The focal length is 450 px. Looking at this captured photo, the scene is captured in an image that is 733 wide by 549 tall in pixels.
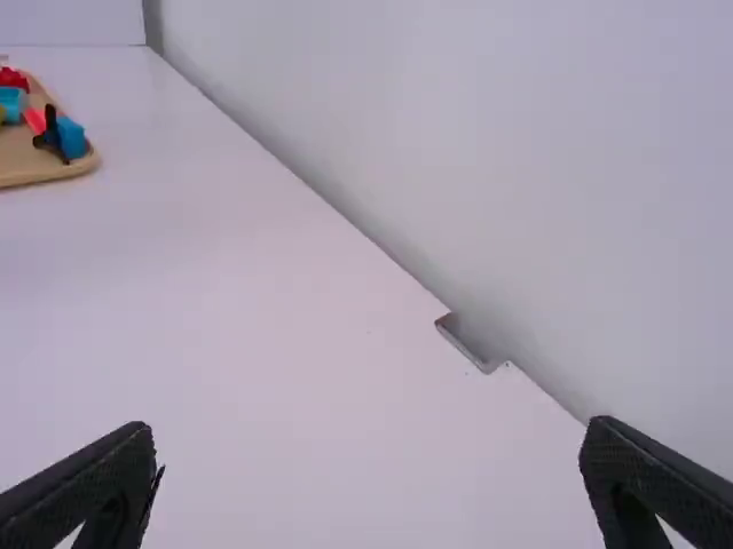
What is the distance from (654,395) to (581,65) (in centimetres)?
23.9

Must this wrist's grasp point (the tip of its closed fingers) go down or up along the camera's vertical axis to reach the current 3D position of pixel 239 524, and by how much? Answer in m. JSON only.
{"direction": "down", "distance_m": 0.099}

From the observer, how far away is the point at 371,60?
0.438 meters

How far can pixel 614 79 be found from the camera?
0.290 metres

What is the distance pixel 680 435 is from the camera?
1.037 feet

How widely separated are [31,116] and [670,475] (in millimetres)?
619

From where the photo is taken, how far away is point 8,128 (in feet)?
1.566

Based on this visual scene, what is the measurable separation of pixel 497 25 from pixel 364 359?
274 millimetres

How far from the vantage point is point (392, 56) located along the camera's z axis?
418 mm

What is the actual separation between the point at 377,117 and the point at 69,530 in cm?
43.6

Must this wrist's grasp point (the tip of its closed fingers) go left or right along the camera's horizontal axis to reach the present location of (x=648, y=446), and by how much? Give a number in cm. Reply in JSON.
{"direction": "right", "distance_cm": 4.7}

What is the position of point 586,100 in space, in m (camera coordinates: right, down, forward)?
(0.150, -0.124, 0.306)

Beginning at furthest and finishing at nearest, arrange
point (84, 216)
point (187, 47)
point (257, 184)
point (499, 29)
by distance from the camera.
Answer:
point (187, 47) → point (257, 184) → point (84, 216) → point (499, 29)

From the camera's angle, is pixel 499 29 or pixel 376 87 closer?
pixel 499 29

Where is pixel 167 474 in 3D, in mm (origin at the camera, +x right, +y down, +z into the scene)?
(-115, 112, 256)

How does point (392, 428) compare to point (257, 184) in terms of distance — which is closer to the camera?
point (392, 428)

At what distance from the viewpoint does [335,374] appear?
1.094ft

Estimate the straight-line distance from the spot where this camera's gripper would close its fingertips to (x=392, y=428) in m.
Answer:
0.225

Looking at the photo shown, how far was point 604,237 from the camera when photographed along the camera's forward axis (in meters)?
0.321

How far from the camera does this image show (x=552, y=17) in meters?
0.308

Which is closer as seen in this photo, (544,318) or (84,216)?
(544,318)

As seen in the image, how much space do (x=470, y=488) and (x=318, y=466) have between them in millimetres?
99

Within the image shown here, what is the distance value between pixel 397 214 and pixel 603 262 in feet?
0.674

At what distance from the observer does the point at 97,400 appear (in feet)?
0.918

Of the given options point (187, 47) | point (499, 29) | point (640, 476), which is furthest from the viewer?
point (187, 47)

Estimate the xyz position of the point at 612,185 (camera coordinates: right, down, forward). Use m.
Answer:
(0.169, -0.065, 0.308)

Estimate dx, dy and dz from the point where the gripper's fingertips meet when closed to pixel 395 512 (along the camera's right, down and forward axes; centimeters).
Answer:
(1.6, 10.4, 17.2)
